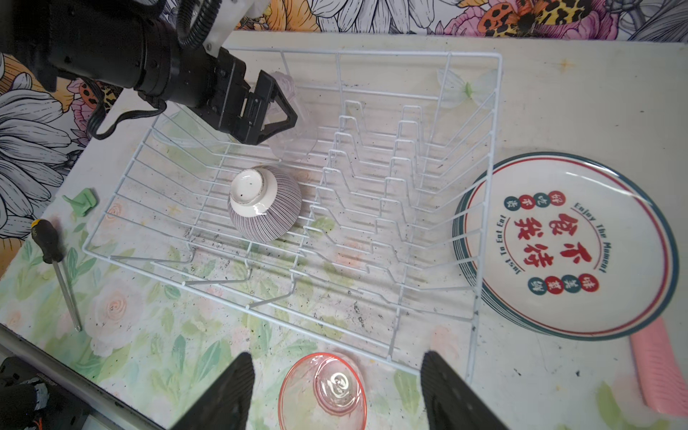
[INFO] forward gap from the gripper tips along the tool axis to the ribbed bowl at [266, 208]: 235 millimeters
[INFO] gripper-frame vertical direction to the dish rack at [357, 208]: Down
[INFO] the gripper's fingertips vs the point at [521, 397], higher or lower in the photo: Higher
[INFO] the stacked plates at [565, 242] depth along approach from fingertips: 175 millimeters
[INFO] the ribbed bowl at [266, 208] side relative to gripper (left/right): Left
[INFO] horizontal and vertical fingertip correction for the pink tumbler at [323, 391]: 14 millimeters left, then 220 millimeters down
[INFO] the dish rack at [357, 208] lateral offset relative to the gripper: 36 millimeters right
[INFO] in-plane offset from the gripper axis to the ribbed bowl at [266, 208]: 90 millimeters left, then 35 millimeters down
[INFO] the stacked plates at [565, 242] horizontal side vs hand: Right
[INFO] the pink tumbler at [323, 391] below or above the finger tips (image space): Below
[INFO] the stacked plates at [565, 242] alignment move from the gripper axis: 265 millimeters right, then 50 millimeters down
